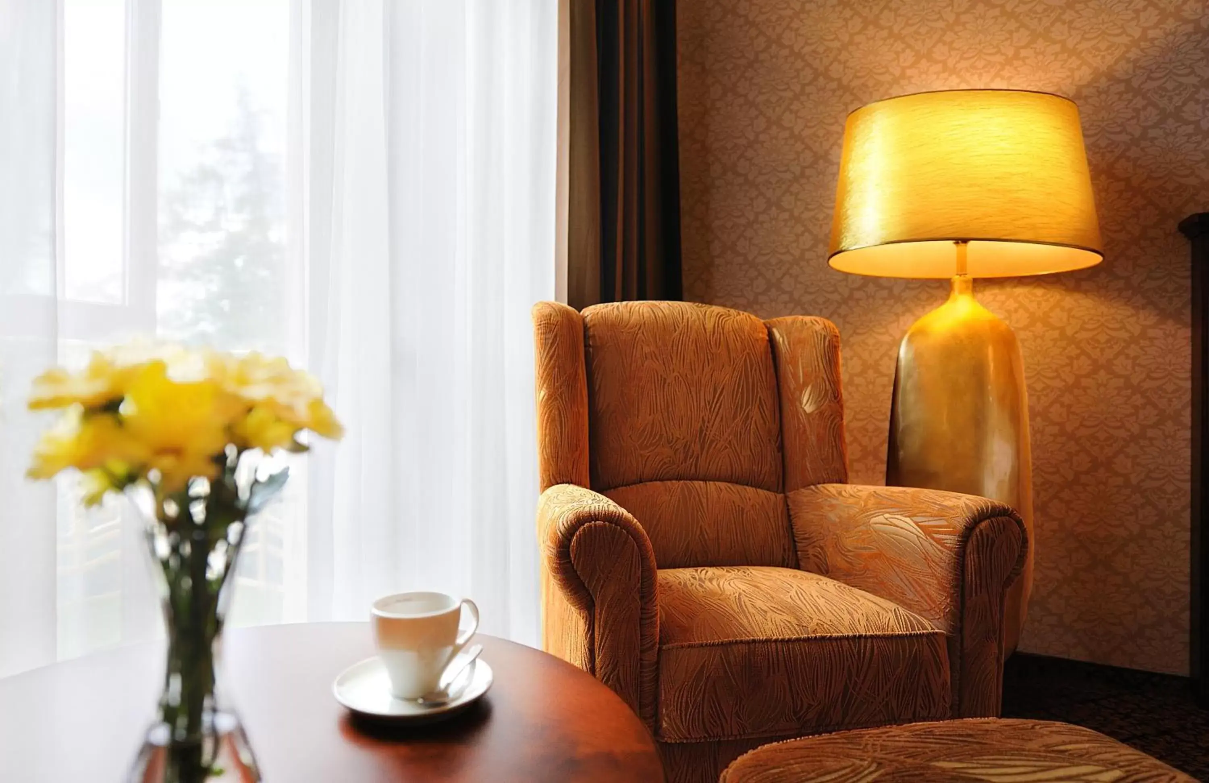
Input: How far off is the white saucer at x=385, y=706 from the table lamp at x=964, y=230?
1) 1.41 metres
2) 2.95 metres
Output: 1) 1.41 metres
Input: What distance separates the white saucer from the camera?
1) 4.67 metres
2) 1.02 metres
3) 2.82 metres
4) 1.70 metres
Output: 2) 1.02 metres
Input: Is the white coffee cup more than 1.5 metres from where the picture was taken?
1) No
2) Yes
Output: 1) No
Input: What's the distance from my viewpoint to the glossy lamp base?
1) 2.11 metres
2) 3.29 metres
3) 5.11 metres
Output: 1) 2.11 metres
Input: Could you check if the armchair backrest is closer to the camera than 1 metre?
1) No
2) Yes
Output: 1) No
Input: What distance is the surface at x=132, y=407 from the camera at?
1) 0.82 metres
2) 1.52 metres
Output: 1) 0.82 metres
